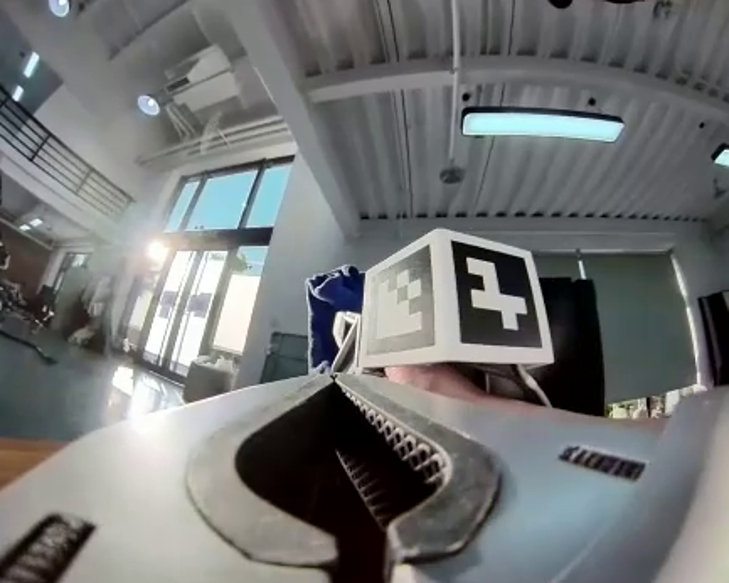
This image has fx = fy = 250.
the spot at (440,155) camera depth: 2.1 metres
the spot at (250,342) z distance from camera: 3.1 metres
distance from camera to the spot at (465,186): 2.5 metres
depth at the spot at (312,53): 1.2 metres
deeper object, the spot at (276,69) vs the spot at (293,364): The spot at (293,364)
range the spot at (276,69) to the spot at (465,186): 2.1 metres
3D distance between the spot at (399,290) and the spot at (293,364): 3.0 metres
